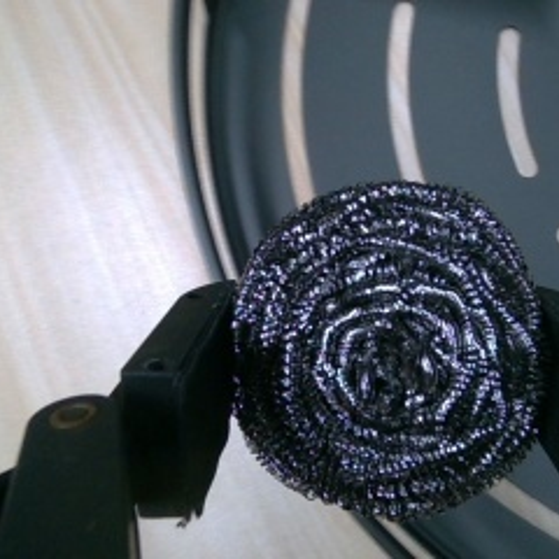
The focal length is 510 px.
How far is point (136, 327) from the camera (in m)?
0.191
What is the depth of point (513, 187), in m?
0.180
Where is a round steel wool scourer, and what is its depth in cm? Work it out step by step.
Location: (390, 380)
Edges: (384, 185), (393, 518)
Apparent span = √((393 - 384)² + (518 - 185)²) = 333 px
Real span ≈ 4.6 cm
Distance from the camera = focal length · real span / apparent span = 510 · 4.6 / 333 = 7.0 cm
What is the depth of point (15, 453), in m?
0.193
